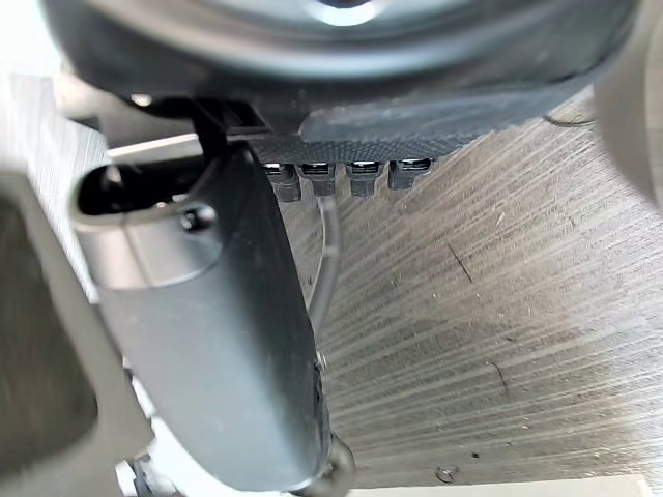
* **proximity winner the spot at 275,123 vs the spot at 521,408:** the spot at 275,123
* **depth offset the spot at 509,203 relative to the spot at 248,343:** 51.7 centimetres
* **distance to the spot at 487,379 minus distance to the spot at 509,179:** 10.8 centimetres
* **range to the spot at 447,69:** 4.8 centimetres
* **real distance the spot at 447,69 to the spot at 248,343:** 5.5 centimetres
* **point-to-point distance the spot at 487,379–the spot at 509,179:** 41.6 centimetres
